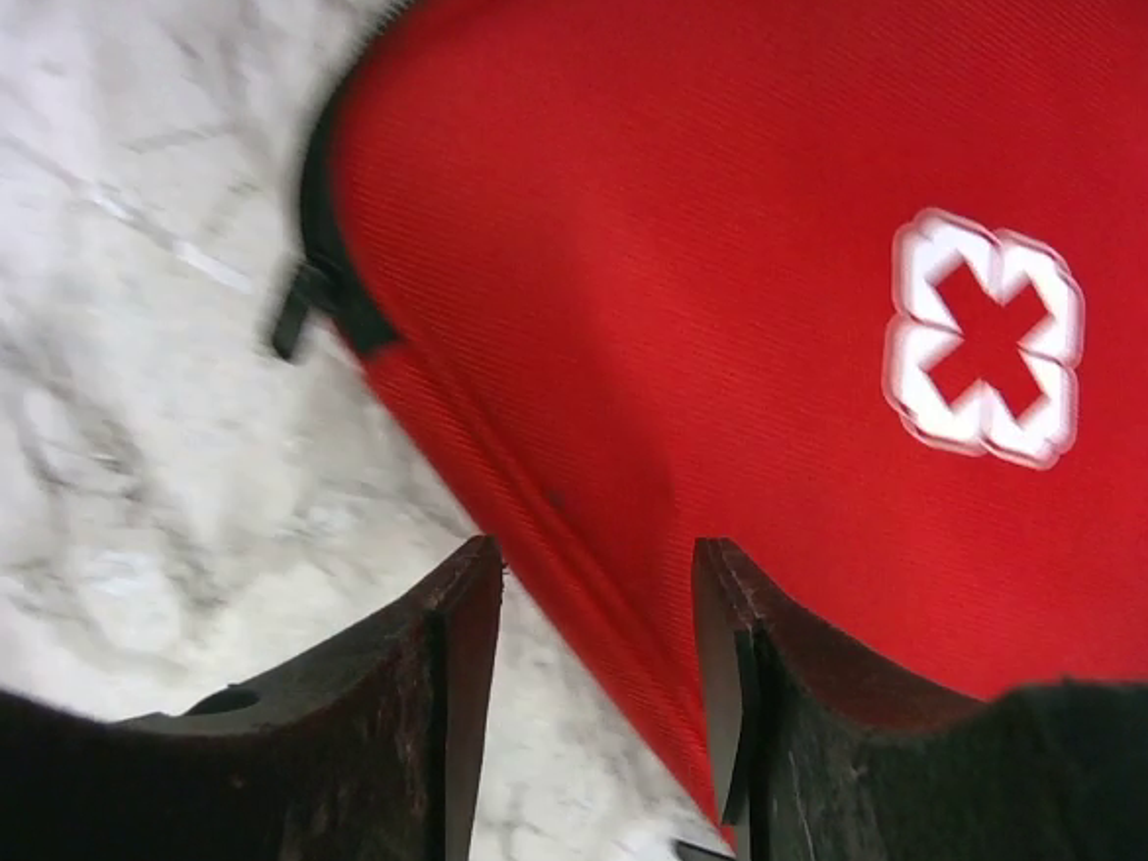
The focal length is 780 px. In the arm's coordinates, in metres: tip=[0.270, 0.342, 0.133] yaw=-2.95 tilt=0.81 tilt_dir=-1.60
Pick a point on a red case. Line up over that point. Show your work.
Red case: at (852, 279)
Going straight down, the gripper lands at: (574, 526)
Error right in the image ~ 0.063 m
Error up in the image ~ 0.055 m
Image right, in the arm's axes = (cos(yaw), sin(yaw)) = (cos(-2.95), sin(-2.95)) = (-0.982, -0.190)
Image up, in the arm's axes = (-sin(yaw), cos(yaw)) = (0.190, -0.982)
Move = error right * image right + error up * image up = 0.063 * (-0.982, -0.190) + 0.055 * (0.190, -0.982) = (-0.051, -0.066) m
New position = tip + move = (0.270, 0.342) + (-0.051, -0.066) = (0.219, 0.276) m
Distance to move = sqrt((-0.051)**2 + (-0.066)**2) = 0.083 m
Lined up before the move (within 0.02 m)? 0.083 >= 0.02, so no
